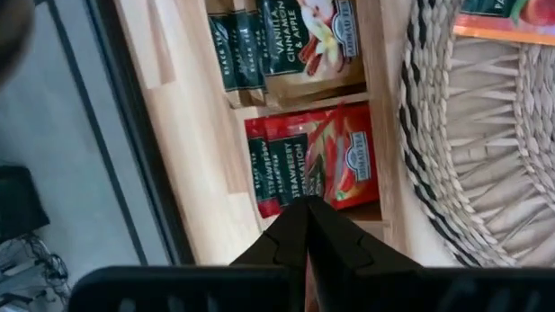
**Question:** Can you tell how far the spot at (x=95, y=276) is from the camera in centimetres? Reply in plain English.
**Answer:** It's roughly 3.5 centimetres from the lens.

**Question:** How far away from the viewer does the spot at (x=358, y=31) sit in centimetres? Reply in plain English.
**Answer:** It's about 16.9 centimetres away.

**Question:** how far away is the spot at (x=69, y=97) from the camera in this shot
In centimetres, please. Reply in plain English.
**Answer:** Roughly 159.5 centimetres from the viewpoint.

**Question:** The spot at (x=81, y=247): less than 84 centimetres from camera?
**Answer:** no

